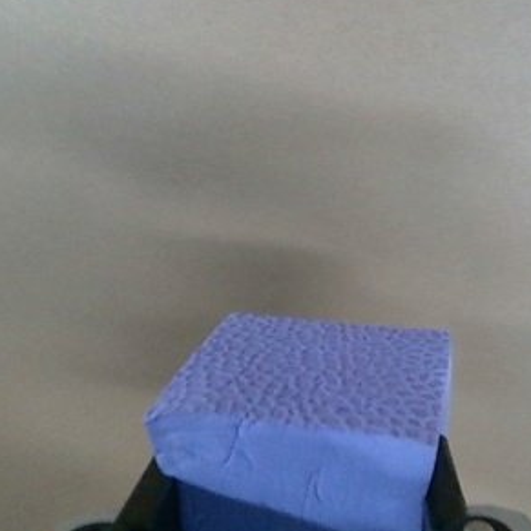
[request] For a two-finger grasp, how wide is the purple foam cube seen at (312, 422)?
[reply] ~5.4 cm
[request] In this picture, how far from the camera is the purple foam cube seen at (312, 422)?
[reply] ~13.1 cm
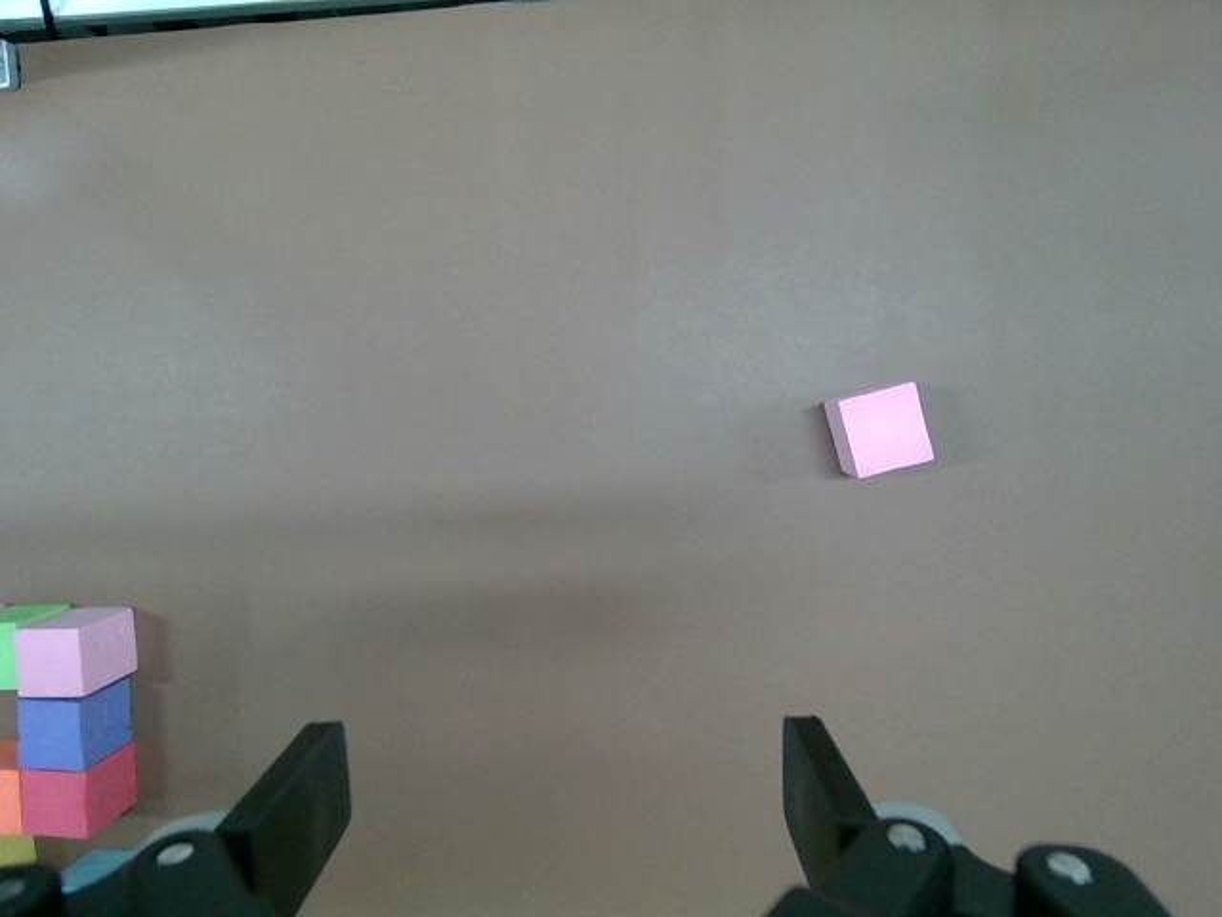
[request] For a two-finger grasp, how wide is the pink block seen at (881, 434)?
[reply] ~6.7 cm
[request] In this picture, how far from the camera is the dark blue block seen at (65, 734)?
[reply] ~63.1 cm
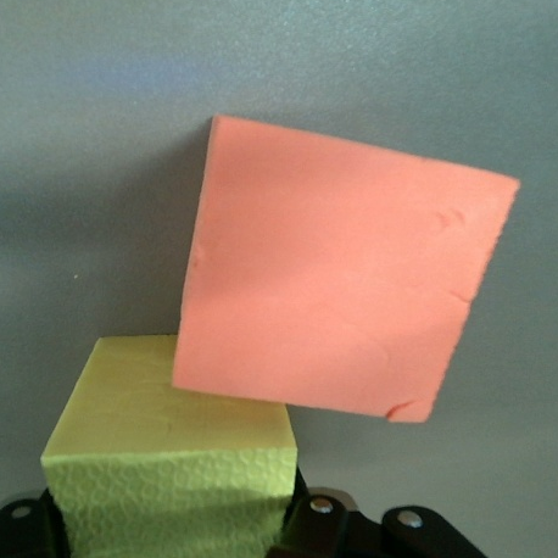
[request] For a two-finger grasp, how wide is the block seen at (340, 252)?
[reply] ~6.0 cm
[request] In this picture, how far from the camera is the block seen at (340, 252)?
[reply] ~9.4 cm
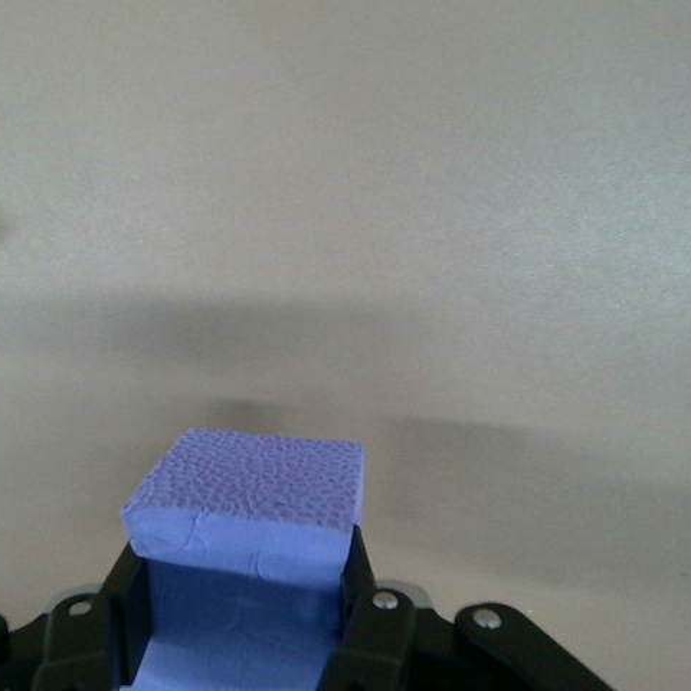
[request] For a two-finger grasp, how wide is the purple block seen at (246, 504)?
[reply] ~5.5 cm
[request] In this picture, how far from the camera is the purple block seen at (246, 504)?
[reply] ~13.5 cm
